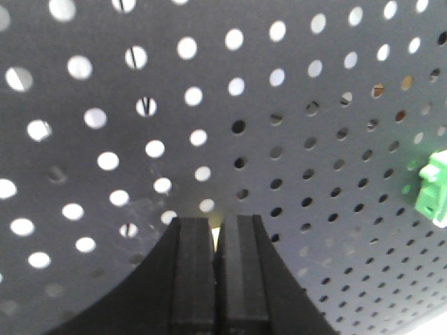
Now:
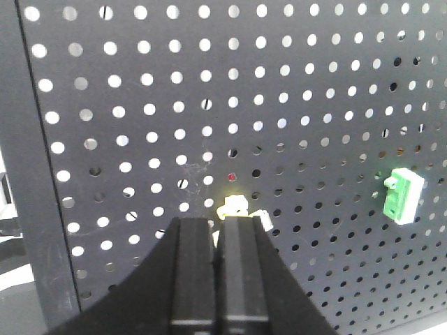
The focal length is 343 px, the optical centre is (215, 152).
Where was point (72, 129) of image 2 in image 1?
out of view
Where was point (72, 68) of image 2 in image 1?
out of view
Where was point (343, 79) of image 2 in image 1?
[368, 36]
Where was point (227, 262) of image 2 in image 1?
on the gripper
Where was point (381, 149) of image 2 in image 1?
[417, 129]
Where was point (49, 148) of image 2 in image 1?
out of view
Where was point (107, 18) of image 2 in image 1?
out of view
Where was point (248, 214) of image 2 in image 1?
hidden
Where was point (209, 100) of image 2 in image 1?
[153, 98]
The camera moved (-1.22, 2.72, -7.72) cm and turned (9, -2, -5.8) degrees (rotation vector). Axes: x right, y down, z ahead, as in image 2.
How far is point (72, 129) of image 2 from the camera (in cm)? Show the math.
In image 1: out of view, so can't triangulate
Depth by eye ≈ 18.0 cm
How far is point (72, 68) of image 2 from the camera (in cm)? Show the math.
In image 1: out of view, so can't triangulate
Depth by eye ≈ 17.1 cm
